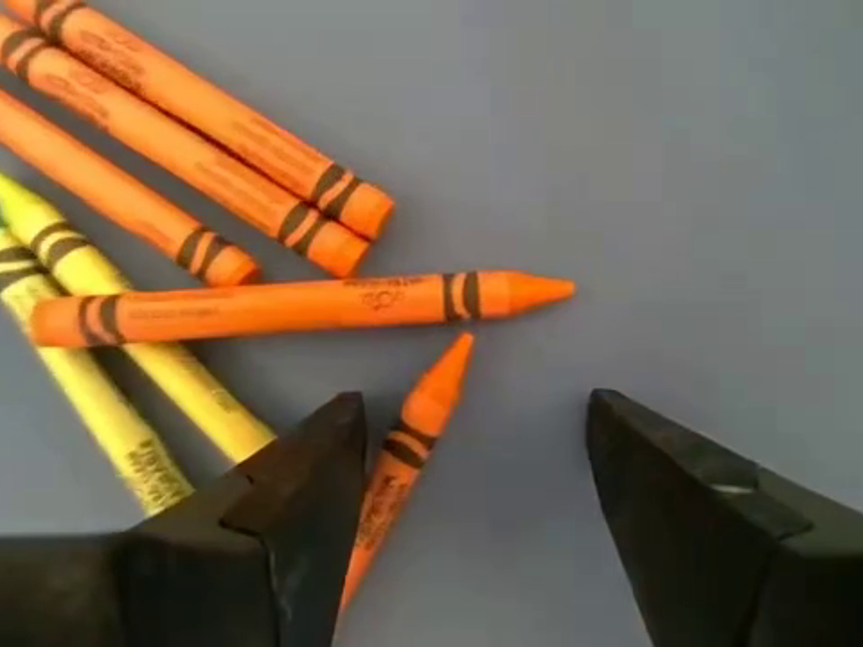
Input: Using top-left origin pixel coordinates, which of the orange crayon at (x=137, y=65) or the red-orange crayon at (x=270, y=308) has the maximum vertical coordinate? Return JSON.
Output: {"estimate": "the red-orange crayon"}
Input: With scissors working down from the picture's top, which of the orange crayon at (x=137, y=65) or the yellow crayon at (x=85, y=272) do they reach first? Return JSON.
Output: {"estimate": "the orange crayon"}
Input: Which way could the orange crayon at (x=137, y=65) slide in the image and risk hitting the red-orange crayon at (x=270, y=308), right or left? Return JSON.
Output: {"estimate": "right"}
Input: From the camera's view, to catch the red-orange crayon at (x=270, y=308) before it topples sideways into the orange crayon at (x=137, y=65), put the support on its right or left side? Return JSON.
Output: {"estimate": "left"}
